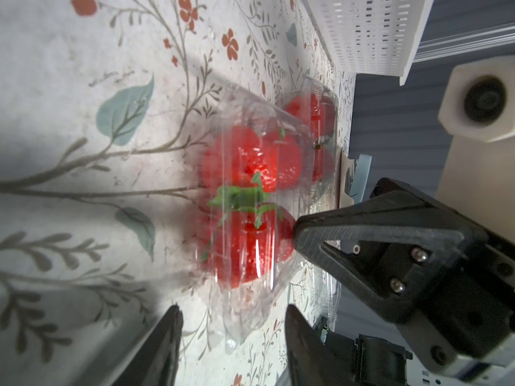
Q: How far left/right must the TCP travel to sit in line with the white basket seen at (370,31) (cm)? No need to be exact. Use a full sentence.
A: The side offset from the fingertips to the white basket seen at (370,31) works out to 16 cm right.
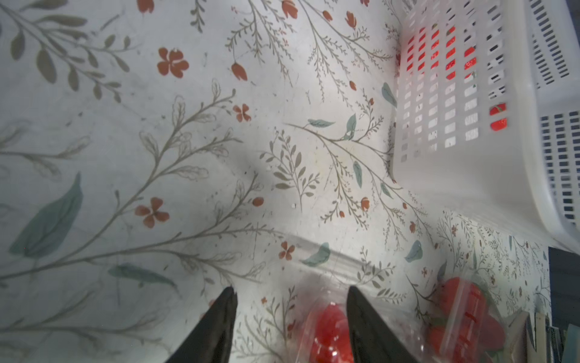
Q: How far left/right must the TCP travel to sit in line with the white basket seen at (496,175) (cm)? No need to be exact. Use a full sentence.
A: The side offset from the fingertips to the white basket seen at (496,175) works out to 12 cm right.
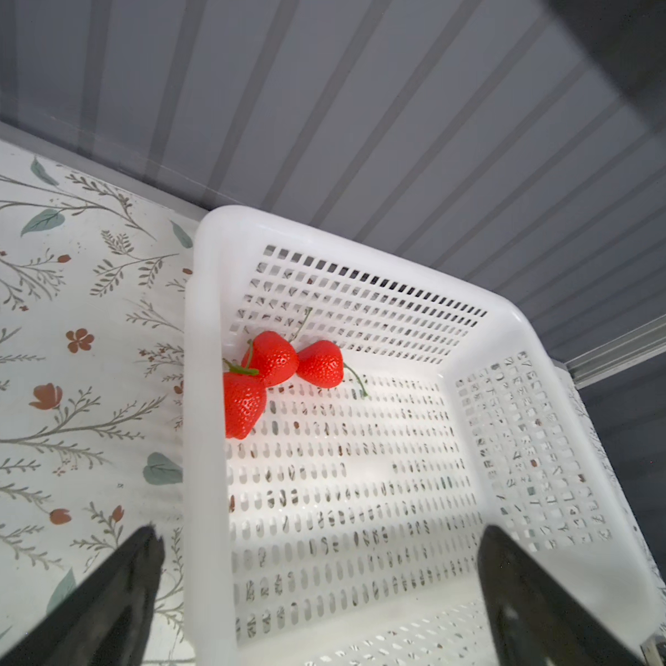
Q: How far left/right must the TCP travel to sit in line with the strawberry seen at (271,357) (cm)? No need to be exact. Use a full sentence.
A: The side offset from the fingertips to the strawberry seen at (271,357) works out to 3 cm left.
